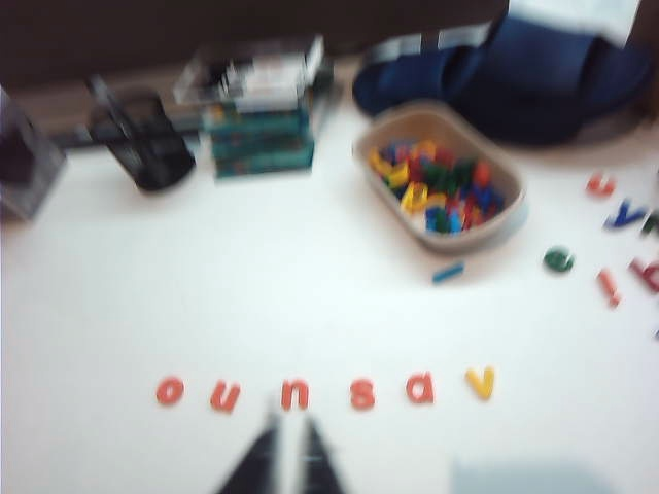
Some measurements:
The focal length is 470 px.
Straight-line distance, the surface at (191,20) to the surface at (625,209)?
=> Looks like 57.7 cm.
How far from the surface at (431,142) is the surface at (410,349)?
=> ~24.7 cm
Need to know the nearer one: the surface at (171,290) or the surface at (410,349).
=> That's the surface at (410,349).
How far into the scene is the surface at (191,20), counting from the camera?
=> Depth: 64.2 cm.
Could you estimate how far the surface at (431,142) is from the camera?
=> Approximately 53.0 cm.
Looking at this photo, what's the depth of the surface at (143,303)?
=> It's roughly 49.8 cm from the lens.
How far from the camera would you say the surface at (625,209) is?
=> Around 43.0 cm.
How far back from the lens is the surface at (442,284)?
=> The depth is 43.0 cm.
